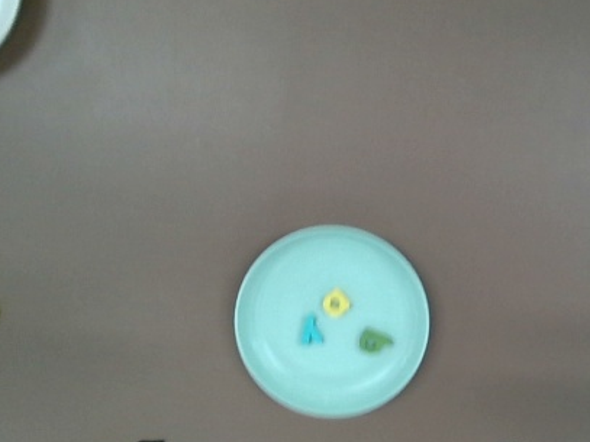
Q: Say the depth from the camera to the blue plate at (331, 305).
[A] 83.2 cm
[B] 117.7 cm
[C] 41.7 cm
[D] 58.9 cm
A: D
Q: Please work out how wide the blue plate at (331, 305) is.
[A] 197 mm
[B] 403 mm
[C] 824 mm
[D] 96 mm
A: A
